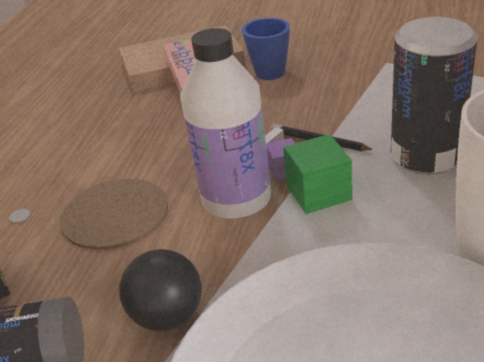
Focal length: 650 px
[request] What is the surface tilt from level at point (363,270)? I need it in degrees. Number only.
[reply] 32
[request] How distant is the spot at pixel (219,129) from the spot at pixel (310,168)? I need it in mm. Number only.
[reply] 82
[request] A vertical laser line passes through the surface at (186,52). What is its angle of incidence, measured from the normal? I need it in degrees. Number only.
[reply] 9
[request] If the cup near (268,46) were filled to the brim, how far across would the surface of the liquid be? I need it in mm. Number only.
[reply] 45
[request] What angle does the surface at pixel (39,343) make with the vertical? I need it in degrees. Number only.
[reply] 41
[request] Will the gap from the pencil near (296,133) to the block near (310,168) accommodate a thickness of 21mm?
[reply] yep
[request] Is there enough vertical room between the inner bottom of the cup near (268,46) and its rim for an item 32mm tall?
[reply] yep
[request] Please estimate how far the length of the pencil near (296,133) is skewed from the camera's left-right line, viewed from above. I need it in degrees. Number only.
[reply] 30
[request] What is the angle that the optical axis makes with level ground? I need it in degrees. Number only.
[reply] 36
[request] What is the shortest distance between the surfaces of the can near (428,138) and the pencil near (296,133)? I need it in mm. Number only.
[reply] 17
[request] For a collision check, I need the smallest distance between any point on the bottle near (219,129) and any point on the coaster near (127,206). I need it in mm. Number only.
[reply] 29
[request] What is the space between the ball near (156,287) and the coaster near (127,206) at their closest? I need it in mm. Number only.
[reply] 68
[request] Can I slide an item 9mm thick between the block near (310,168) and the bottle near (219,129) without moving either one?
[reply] yep
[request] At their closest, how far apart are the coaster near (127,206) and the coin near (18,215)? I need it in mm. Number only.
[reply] 30
